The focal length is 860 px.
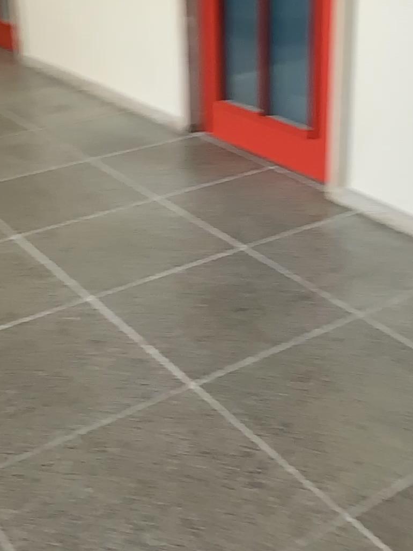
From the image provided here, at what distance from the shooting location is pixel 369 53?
3514mm

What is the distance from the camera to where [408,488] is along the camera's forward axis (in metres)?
2.18

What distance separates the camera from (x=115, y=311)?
302cm

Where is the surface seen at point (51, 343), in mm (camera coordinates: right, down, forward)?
(-502, 218, 2844)

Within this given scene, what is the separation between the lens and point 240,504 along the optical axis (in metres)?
2.16

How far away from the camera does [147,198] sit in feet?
13.0

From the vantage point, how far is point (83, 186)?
13.5ft

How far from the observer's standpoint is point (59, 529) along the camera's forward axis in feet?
6.92

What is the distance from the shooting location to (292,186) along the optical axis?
405 centimetres

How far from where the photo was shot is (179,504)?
85.2 inches

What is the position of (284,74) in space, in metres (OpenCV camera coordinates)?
(0.38, -0.98, 4.13)

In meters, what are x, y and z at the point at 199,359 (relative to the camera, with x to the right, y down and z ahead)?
(-0.02, 0.26, 2.73)

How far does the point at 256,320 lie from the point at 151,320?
14.0 inches
